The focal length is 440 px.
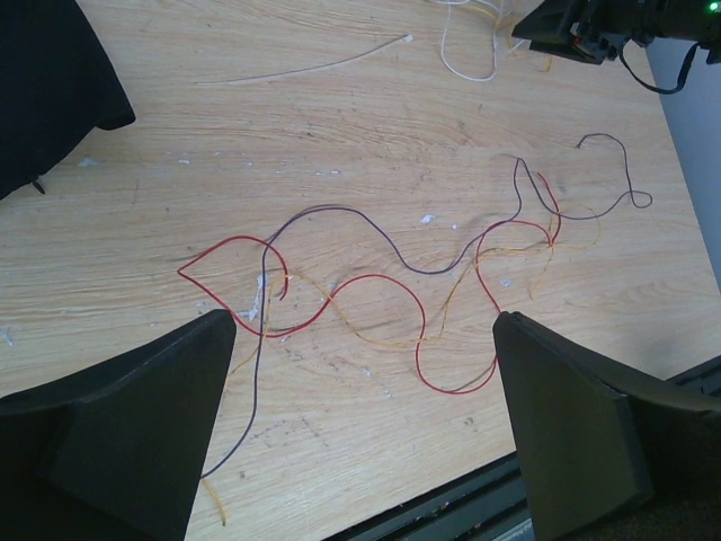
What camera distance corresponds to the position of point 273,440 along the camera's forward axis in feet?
1.114

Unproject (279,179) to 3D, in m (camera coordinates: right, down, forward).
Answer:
(-0.070, -0.080, 0.384)

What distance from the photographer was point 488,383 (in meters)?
0.443

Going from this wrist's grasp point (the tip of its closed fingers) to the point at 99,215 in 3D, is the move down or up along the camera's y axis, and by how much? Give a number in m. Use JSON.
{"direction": "up", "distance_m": 0.058}

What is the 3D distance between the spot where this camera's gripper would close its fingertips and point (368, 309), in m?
0.250

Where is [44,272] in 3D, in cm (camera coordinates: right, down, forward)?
(-21.2, 0.0, 29.3)

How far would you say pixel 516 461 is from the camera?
44.1cm

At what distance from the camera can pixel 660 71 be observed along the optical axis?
77.5 cm

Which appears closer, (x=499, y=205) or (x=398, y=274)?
(x=398, y=274)

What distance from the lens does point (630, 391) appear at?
3.02 inches

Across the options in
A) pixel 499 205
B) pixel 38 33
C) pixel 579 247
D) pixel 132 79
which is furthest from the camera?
pixel 579 247

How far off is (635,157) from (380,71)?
0.431 meters

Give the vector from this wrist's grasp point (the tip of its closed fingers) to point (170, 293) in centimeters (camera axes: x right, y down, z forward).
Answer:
(-13.5, -0.2, 17.7)

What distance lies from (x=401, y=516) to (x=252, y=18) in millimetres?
462

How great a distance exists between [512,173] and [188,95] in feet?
1.176

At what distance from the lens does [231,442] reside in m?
0.326

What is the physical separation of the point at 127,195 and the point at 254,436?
0.204m

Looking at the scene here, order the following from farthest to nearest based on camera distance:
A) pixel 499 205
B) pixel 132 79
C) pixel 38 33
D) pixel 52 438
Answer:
pixel 499 205, pixel 132 79, pixel 38 33, pixel 52 438

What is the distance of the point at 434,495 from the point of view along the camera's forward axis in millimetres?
394

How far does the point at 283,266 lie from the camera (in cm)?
37.0

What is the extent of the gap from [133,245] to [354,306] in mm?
183

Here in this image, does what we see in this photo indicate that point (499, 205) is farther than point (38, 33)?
Yes

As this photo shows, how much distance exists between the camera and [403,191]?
442 millimetres

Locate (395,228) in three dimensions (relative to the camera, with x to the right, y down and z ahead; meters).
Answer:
(0.034, -0.042, 0.429)

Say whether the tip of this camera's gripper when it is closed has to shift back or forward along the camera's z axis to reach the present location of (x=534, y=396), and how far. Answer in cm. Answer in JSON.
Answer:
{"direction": "back", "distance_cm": 3.8}

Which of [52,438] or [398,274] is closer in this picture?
[52,438]

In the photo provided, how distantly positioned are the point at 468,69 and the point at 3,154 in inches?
18.12
